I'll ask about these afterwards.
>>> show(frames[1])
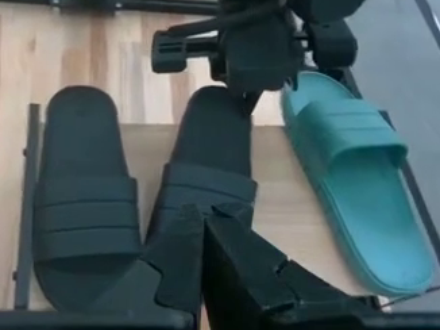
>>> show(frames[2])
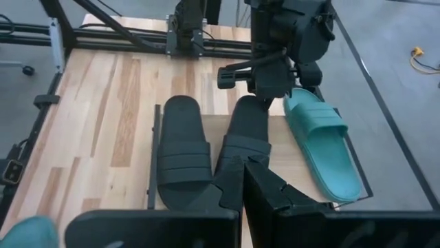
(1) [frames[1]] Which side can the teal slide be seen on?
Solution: right
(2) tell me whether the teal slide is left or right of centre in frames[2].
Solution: right
